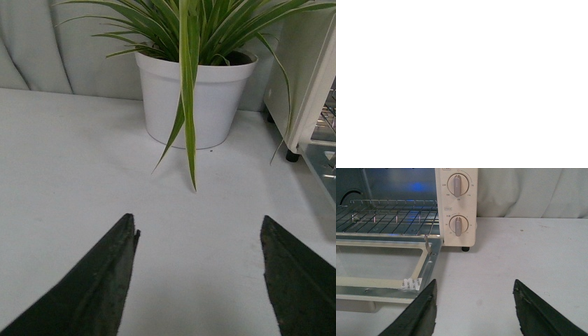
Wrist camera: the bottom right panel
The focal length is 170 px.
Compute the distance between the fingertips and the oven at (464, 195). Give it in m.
0.23
